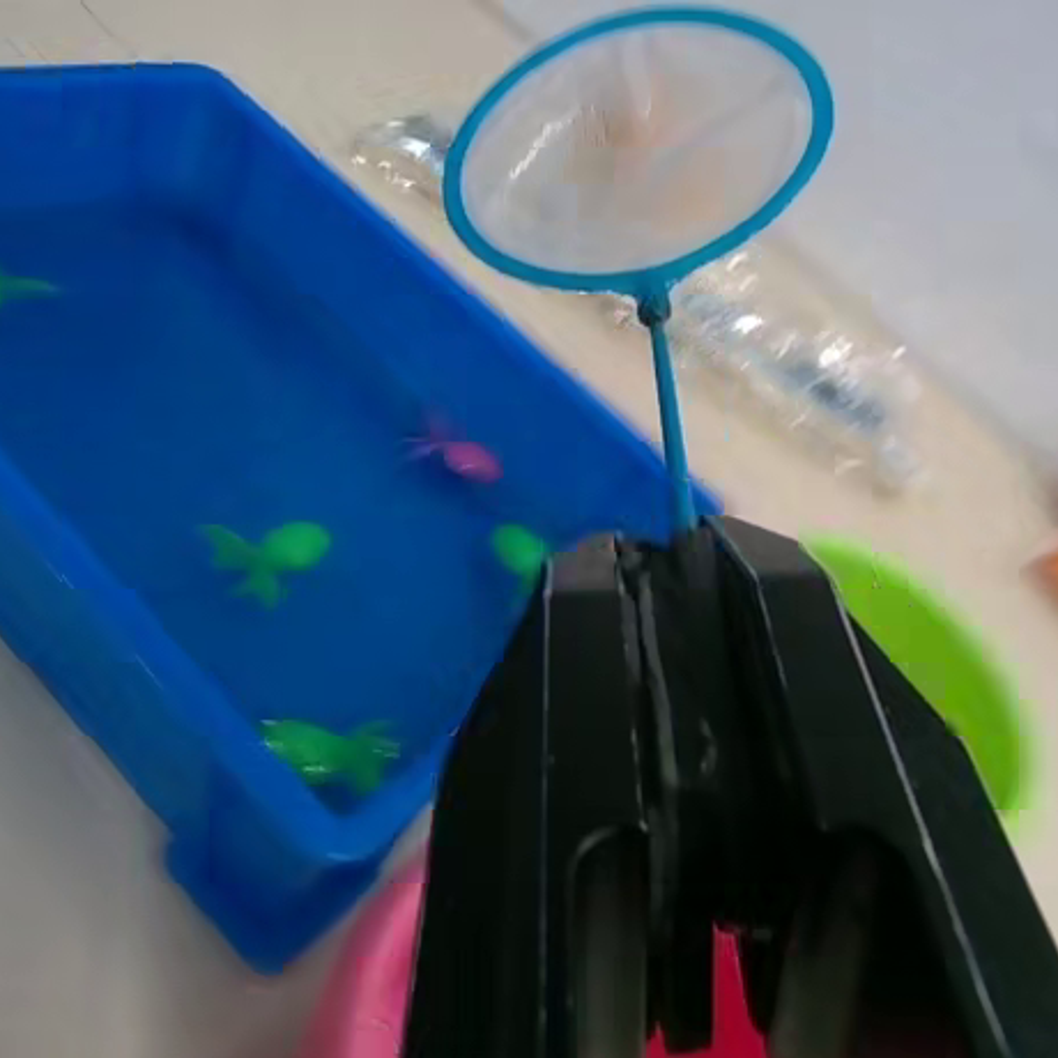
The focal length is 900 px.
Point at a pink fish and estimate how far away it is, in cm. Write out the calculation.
Pixel: (472, 461)
Edges: (423, 436), (496, 480)
Size in the image = √((496 - 423)² + (480 - 436)²) = 85 px
Physical size ≈ 3.4 cm
Depth = focal length × physical size / size in the image = 900 × 3.4 / 85 = 36.0 cm
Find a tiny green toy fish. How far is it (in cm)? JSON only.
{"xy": [293, 546], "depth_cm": 29.6}
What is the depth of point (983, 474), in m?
0.651
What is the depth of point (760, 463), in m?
0.527
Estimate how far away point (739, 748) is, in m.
0.065
